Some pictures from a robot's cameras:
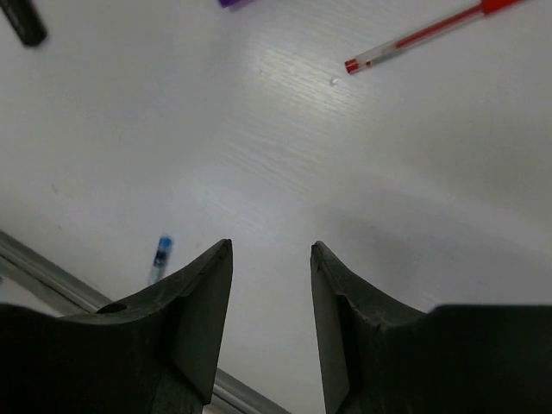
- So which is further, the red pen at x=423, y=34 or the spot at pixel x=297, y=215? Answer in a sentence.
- Of the red pen at x=423, y=34 and the spot at pixel x=297, y=215, the more distant from the viewpoint is the spot at pixel x=297, y=215.
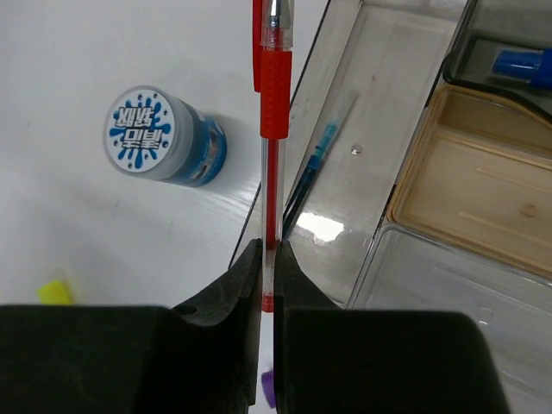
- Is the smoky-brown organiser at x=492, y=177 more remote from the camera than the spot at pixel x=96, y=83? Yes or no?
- No.
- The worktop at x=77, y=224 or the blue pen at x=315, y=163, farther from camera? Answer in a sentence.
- Given the worktop at x=77, y=224 and the blue pen at x=315, y=163, the farther one from the lens is the worktop.
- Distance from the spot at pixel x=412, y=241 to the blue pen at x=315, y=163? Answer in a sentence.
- The vector from the blue pen at x=315, y=163 to the spot at pixel x=412, y=241 has a length of 0.090 meters.
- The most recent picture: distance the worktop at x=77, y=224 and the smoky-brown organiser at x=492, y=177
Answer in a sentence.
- From the worktop at x=77, y=224 to the smoky-brown organiser at x=492, y=177 it is 0.362 meters.
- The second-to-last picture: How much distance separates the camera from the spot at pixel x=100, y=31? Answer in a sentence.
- The spot at pixel x=100, y=31 has a depth from the camera of 0.278 meters.
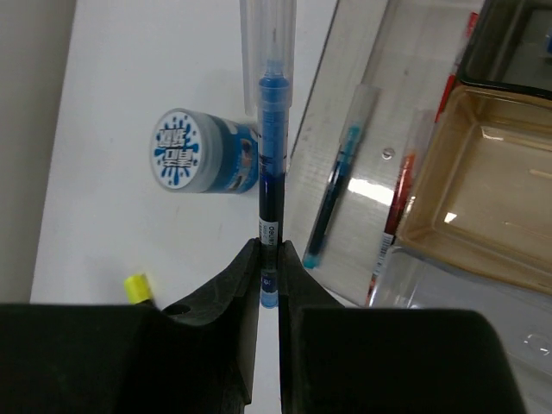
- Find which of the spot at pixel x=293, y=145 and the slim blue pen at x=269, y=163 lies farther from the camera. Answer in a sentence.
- Comparing the spot at pixel x=293, y=145 with the slim blue pen at x=269, y=163, the object at greater depth is the spot at pixel x=293, y=145.
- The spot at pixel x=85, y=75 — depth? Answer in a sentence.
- The camera is separated from the spot at pixel x=85, y=75 by 0.464 meters.
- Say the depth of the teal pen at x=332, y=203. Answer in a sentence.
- From the viewpoint of this photo, the teal pen at x=332, y=203 is 0.254 meters away.
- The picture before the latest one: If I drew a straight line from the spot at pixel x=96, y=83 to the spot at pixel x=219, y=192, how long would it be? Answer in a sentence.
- As the crow flies, the spot at pixel x=96, y=83 to the spot at pixel x=219, y=192 is 0.181 meters.
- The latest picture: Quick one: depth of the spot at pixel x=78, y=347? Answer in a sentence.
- The spot at pixel x=78, y=347 lies at roughly 0.031 meters from the camera.
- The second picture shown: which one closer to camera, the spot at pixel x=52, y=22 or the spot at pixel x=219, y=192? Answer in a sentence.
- Of the spot at pixel x=52, y=22 and the spot at pixel x=219, y=192, the shallower in depth is the spot at pixel x=219, y=192.
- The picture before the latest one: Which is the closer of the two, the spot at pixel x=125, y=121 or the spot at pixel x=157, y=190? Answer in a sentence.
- The nearer to the camera, of the spot at pixel x=125, y=121 and the spot at pixel x=157, y=190, is the spot at pixel x=125, y=121.
